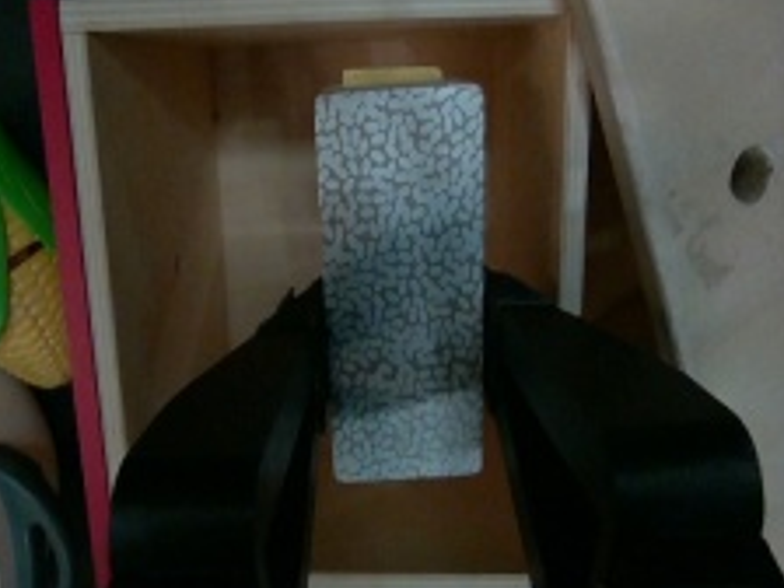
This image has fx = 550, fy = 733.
Hey, how wide's the grey speckled block?
[a] 3 centimetres [b] 6 centimetres [c] 11 centimetres
[a]
Of the two, the grey speckled block and the wooden box, which one is farther back?
[a] the wooden box [b] the grey speckled block
[a]
